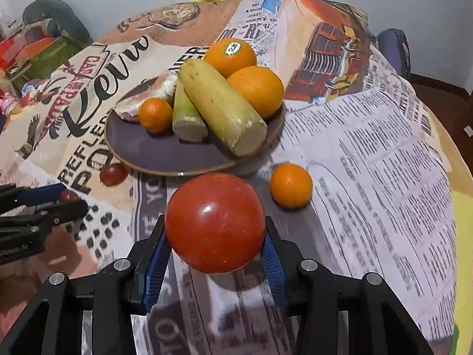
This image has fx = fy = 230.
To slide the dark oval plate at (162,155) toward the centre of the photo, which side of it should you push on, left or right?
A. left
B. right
A.
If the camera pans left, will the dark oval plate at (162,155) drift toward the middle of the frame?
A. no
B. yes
B.
